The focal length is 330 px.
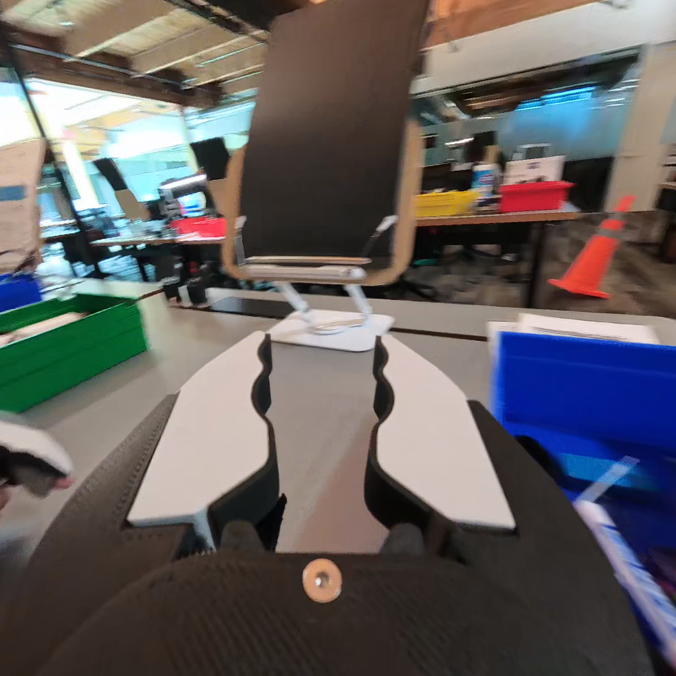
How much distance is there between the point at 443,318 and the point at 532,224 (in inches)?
53.94

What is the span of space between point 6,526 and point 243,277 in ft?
1.413

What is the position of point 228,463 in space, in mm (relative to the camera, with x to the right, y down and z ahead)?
(-25, 29, 71)

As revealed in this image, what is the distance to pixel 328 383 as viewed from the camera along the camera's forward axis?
0.468 meters

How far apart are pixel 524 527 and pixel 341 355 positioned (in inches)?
19.00

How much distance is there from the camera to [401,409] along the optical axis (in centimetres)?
9.0

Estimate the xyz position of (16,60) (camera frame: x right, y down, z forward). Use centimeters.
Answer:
(-125.8, -107.2, 128.0)

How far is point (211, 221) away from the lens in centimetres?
234.4

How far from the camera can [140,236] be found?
2766mm

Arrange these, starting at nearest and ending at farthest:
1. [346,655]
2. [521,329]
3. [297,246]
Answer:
[346,655] < [297,246] < [521,329]

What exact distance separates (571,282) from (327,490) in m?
3.012

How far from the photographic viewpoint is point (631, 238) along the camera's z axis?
4.374m

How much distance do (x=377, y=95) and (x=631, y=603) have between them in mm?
592

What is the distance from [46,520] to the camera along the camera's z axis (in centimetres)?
28.3

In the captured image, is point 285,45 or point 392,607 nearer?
point 392,607

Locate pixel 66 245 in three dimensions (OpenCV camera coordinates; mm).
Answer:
(-3277, -1086, 3850)

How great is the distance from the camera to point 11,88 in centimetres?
443.8

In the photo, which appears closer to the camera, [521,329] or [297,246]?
[297,246]

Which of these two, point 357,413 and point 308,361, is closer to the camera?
point 357,413

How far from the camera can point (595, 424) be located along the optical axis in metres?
0.338

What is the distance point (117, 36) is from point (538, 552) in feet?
23.463

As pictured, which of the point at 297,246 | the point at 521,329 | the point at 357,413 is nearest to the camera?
the point at 357,413

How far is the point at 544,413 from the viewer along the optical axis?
35.3 cm
